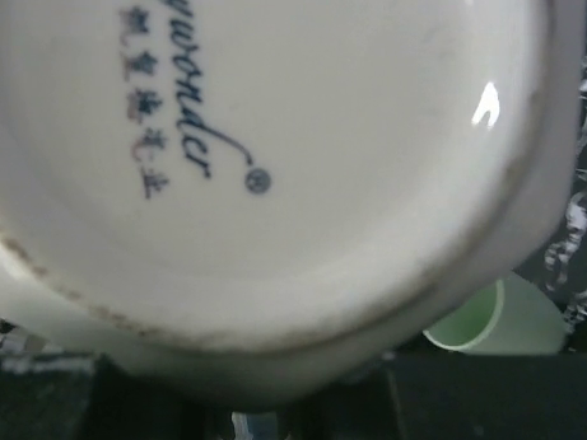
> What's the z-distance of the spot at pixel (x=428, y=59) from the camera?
7.2 cm
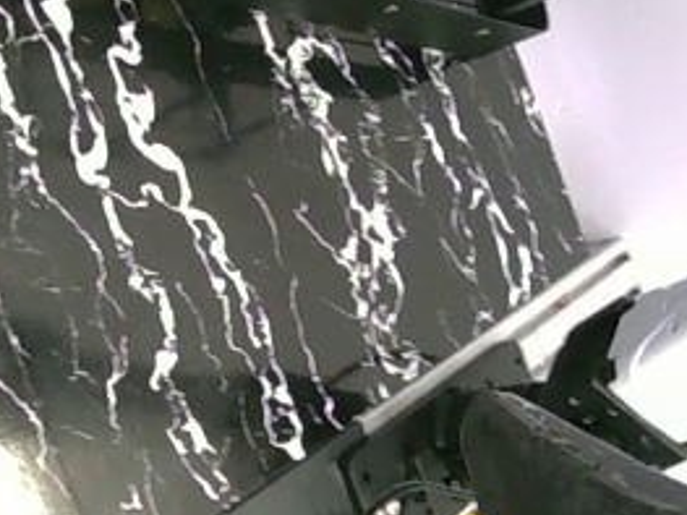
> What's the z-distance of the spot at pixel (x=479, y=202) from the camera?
73.1 cm
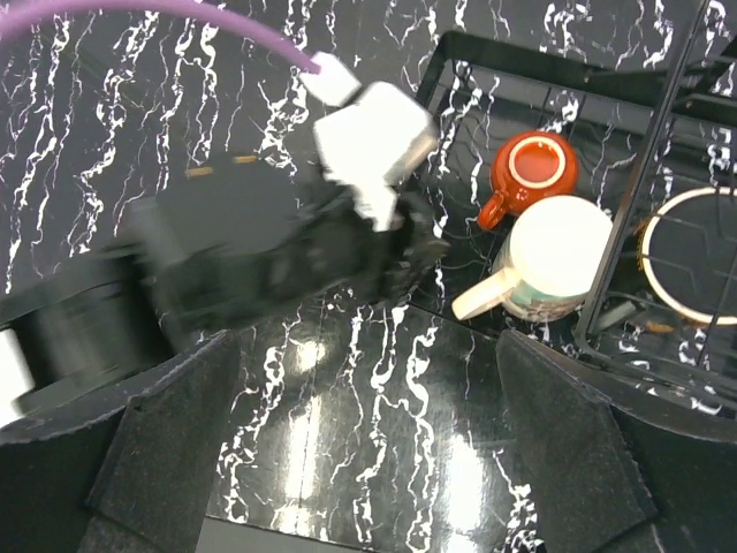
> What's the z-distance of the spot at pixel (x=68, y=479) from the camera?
6.6 cm
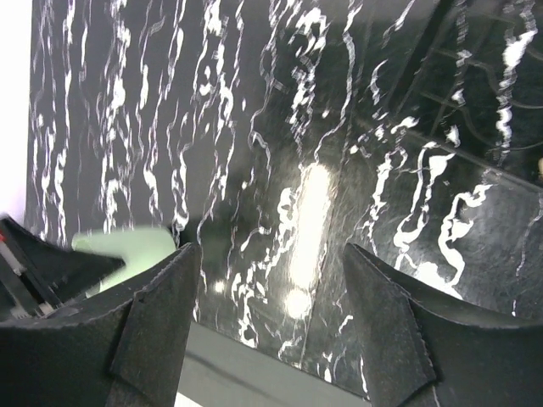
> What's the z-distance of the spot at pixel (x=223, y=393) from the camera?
44.1 cm
